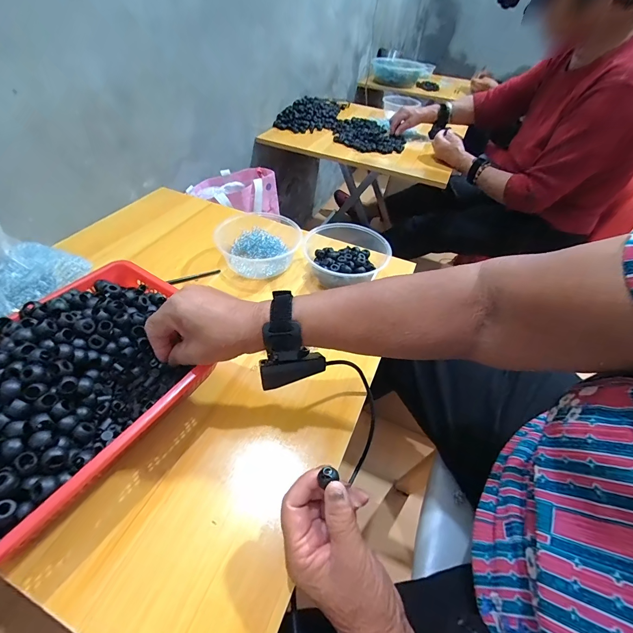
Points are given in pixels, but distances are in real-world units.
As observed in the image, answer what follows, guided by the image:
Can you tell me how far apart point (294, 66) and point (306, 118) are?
181 millimetres

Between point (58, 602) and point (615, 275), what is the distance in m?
0.46

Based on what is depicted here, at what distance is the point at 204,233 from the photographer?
2.049 feet

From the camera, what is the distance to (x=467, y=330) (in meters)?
0.28

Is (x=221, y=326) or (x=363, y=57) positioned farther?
(x=363, y=57)

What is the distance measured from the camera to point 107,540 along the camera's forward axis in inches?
11.23

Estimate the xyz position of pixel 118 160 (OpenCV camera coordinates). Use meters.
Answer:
(-0.397, -0.312, 0.643)

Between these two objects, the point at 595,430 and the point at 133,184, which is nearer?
the point at 595,430

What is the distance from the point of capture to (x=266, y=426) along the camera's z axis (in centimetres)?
37.0

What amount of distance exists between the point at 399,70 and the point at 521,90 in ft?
2.70

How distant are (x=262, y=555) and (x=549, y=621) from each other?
0.699 ft

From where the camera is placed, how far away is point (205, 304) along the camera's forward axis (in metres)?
0.31

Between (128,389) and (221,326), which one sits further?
(128,389)

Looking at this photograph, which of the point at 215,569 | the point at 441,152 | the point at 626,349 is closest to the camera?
the point at 626,349

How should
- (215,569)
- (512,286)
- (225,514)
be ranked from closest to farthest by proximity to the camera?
(512,286) → (215,569) → (225,514)

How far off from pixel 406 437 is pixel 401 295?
713 mm

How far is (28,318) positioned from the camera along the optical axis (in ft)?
1.06

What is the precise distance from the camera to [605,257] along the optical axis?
20.1cm

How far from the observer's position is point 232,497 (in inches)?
12.41

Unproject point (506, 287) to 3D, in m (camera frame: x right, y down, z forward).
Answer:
(0.150, -0.023, 0.253)

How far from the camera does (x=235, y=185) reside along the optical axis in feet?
2.69

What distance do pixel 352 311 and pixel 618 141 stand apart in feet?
2.86

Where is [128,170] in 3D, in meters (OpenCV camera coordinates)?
(-0.386, -0.302, 0.662)
